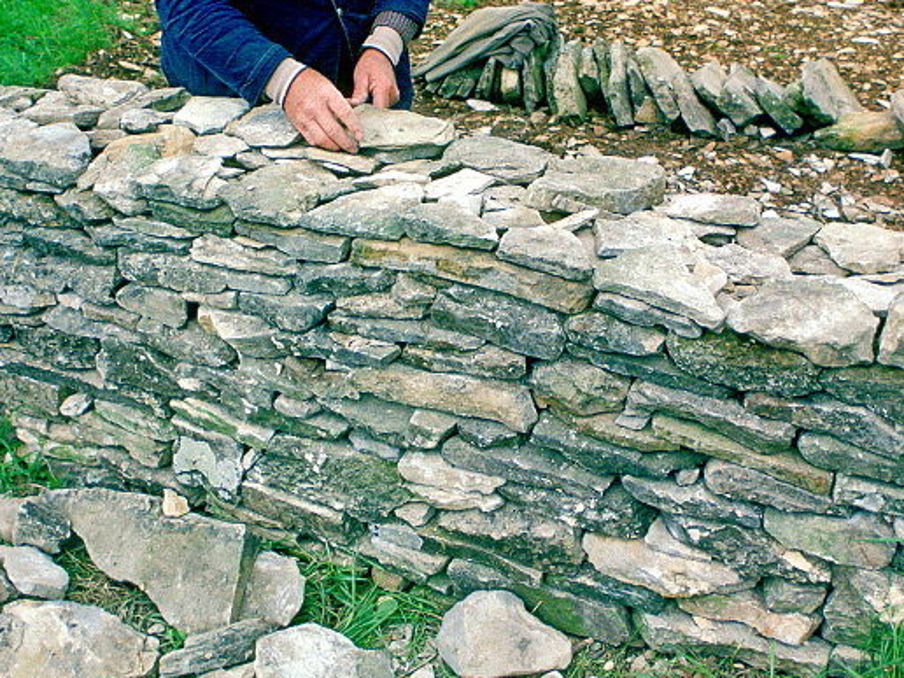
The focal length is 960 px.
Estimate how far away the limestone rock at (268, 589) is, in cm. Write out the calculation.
Endpoints: (285, 556), (268, 622)
Actual size: about 20.4 cm
Apparent size = sqrt((285 - 268)^2 + (622 - 556)^2) = 68 px
Depth = focal length * actual size / apparent size = 960 * 20.4 / 68 = 288.0 cm
